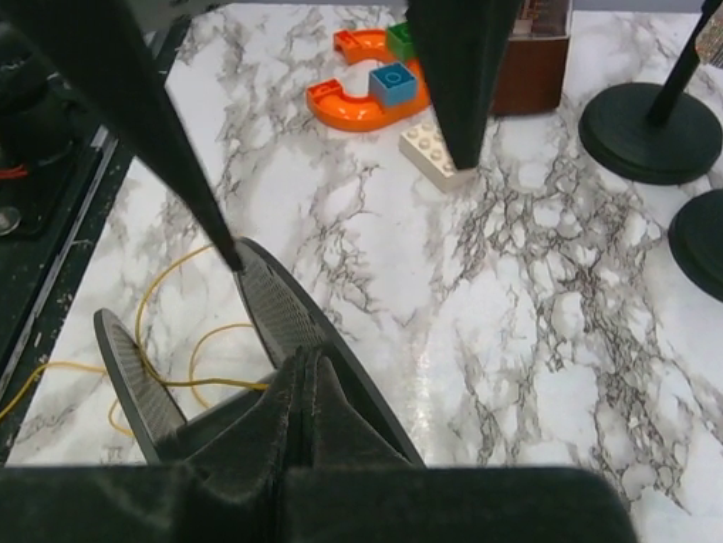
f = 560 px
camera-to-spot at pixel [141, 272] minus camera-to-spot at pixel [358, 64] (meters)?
-0.142
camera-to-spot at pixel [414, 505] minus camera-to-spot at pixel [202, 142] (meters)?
-0.476
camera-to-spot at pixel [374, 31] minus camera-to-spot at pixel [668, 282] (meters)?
0.154
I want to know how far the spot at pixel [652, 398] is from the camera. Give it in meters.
0.368
